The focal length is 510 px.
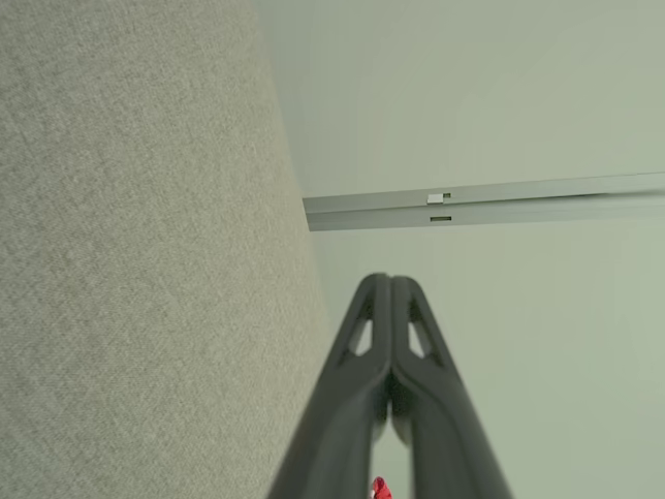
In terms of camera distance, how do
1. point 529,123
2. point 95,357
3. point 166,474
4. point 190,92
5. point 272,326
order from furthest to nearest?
point 529,123, point 272,326, point 190,92, point 166,474, point 95,357

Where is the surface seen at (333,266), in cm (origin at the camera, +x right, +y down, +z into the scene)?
(0.2, 2.7, 86.5)

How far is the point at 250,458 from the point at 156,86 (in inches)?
8.31

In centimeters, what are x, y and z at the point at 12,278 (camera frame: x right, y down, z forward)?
(-9.7, 0.9, 15.9)

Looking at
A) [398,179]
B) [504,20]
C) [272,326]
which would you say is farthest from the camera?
[398,179]

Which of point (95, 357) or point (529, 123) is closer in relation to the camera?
point (95, 357)

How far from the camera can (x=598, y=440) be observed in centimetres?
102.9

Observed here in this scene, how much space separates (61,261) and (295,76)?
0.571m

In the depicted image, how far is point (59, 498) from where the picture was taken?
172mm

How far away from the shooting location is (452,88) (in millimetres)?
669

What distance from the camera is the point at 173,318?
0.235 meters

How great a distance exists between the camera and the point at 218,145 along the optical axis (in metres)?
0.286

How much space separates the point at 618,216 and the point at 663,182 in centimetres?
7.8

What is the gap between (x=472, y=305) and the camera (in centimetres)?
86.9

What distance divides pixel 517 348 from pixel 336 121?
1.745ft

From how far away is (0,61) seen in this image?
15.7 cm

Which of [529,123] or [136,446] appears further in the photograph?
[529,123]

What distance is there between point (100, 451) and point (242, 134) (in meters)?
0.197

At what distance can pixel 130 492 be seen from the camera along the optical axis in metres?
0.204

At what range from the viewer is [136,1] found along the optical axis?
0.222 metres

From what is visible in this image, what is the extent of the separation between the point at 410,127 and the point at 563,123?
0.208m

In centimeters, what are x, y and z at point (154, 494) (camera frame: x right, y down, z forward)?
(-7.6, 10.4, 21.7)

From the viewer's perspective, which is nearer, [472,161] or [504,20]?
[504,20]
